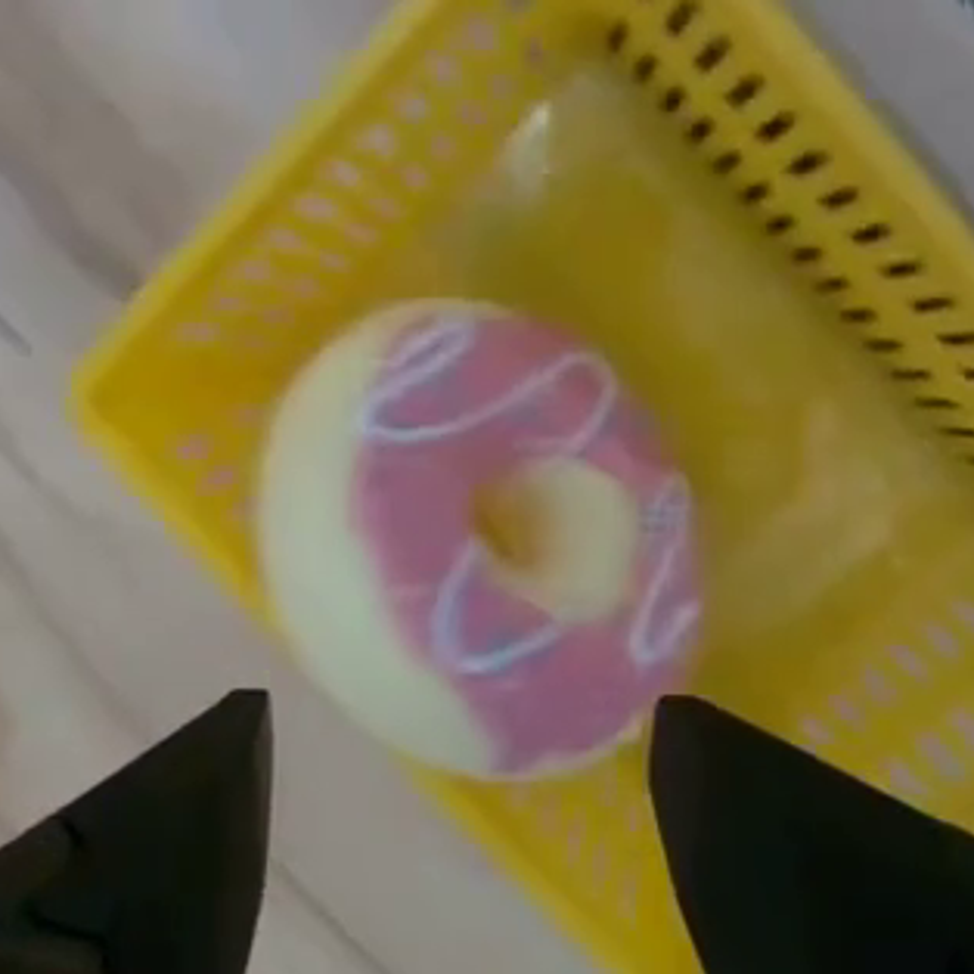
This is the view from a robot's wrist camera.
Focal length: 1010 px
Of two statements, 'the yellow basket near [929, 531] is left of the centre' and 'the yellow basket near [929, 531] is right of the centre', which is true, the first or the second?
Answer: the second
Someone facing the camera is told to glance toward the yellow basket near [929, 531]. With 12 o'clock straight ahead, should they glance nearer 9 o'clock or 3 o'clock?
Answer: 9 o'clock
